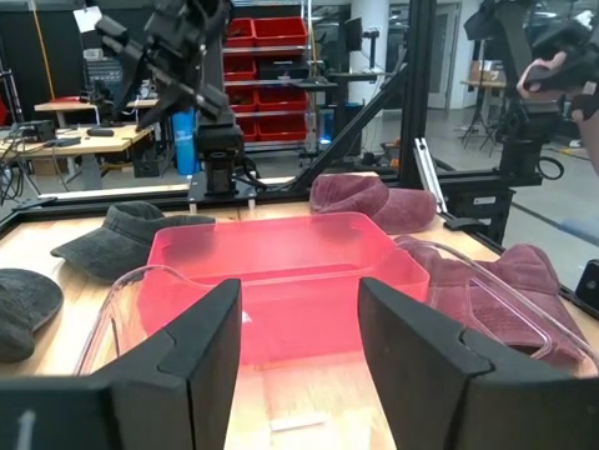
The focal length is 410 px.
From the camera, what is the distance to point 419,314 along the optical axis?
8.3 centimetres

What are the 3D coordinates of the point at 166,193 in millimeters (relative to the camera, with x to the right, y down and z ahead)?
(-264, -63, 783)

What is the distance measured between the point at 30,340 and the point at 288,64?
3.736 metres

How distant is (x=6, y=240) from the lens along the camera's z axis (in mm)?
610

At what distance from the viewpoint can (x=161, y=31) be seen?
0.461 metres

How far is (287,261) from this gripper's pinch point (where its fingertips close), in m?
0.374

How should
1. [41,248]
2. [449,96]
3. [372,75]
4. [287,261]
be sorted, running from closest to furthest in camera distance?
[287,261] → [41,248] → [372,75] → [449,96]

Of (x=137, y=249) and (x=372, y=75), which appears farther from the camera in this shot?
(x=372, y=75)

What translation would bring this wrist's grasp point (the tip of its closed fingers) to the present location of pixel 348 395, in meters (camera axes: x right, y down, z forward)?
(0.038, 0.117, 0.216)

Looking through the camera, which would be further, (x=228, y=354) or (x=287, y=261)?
(x=287, y=261)

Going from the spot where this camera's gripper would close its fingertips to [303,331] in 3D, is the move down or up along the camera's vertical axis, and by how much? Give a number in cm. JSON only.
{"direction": "down", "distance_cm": 7.2}

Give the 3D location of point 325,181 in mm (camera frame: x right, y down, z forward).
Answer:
(39, -69, 653)

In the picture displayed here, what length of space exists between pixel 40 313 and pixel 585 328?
54.4 cm

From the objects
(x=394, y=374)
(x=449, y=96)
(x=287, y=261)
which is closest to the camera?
(x=394, y=374)

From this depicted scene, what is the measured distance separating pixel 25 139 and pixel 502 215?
6.669ft

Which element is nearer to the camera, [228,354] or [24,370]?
[228,354]

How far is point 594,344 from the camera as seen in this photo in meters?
0.391

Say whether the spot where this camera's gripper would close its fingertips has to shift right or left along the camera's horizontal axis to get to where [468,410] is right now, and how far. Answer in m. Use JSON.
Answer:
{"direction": "right", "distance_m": 0.024}

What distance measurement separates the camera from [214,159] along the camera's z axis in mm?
724

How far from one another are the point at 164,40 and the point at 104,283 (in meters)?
0.306

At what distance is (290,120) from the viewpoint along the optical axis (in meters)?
4.115

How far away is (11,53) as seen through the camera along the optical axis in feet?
11.906

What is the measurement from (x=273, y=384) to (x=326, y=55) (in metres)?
3.753

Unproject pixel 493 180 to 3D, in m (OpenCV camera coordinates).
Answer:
(0.387, -0.089, 0.842)

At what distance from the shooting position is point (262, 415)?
0.306m

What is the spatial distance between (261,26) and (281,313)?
12.403 ft

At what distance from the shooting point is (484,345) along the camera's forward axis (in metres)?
0.070
